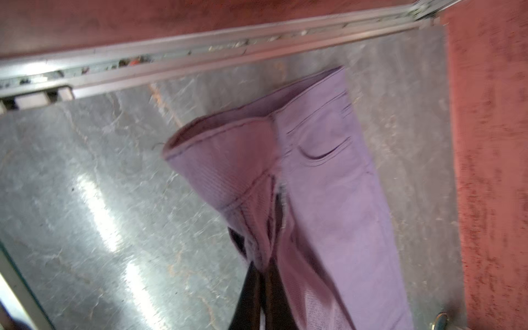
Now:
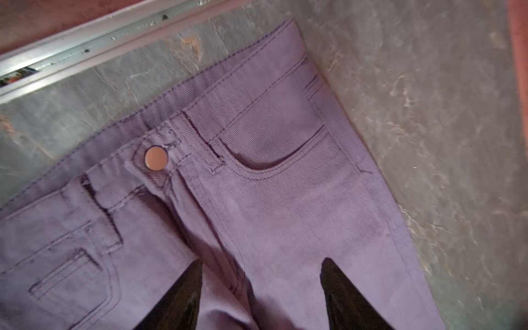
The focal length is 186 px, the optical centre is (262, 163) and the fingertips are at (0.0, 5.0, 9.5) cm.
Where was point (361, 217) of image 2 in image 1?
[364, 205]
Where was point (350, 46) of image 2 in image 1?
[367, 90]
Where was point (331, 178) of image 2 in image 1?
[350, 174]
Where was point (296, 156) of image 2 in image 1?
[332, 154]
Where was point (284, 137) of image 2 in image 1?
[326, 140]
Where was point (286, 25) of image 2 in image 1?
[341, 69]
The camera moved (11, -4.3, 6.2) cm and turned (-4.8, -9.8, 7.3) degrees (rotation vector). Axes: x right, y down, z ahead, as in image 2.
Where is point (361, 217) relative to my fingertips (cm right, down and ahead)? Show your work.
Match in image 1: (364, 205)
Lens distortion: small
Without the rotation = (364, 205) rotated by (4.8, 9.8, -7.3) degrees = (413, 176)
Disparity in x = 413 - 361 = 52 px
Pixels from centre = 413 - 262 = 151 px
Depth = (focal length · move right - pixels from centre · move ahead) / disparity = (186 · 11 - 151 · 6.2) / 52 = (2046 - 936.2) / 52 = 1109.8 / 52 = 21.3 cm
Right of the camera ≈ 11.4 cm
Down from the camera ≈ 5.8 cm
Offset = (right, down, depth) - fingertips = (11.4, 5.8, 21.3) - (0.0, 5.0, 9.5) = (11.4, 0.8, 11.8) cm
Between the fingers? no
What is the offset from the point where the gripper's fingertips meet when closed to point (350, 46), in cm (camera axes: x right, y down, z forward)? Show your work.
Match in image 1: (367, 90)
Lens distortion: small
Without the rotation = (367, 90) rotated by (4.8, 9.8, -7.3) degrees = (406, 44)
Disparity in x = 406 - 350 = 56 px
Pixels from centre = 406 - 262 = 144 px
Depth = (focal length · move right - pixels from centre · move ahead) / disparity = (186 · 11 - 144 · 6.2) / 56 = (2046 - 892.8) / 56 = 1153.2 / 56 = 20.6 cm
Right of the camera ≈ 9.9 cm
Down from the camera ≈ -12.2 cm
Offset = (right, down, depth) - fingertips = (9.9, -12.2, 20.6) - (0.0, 5.0, 9.5) = (9.9, -17.2, 11.1) cm
Between the fingers? no
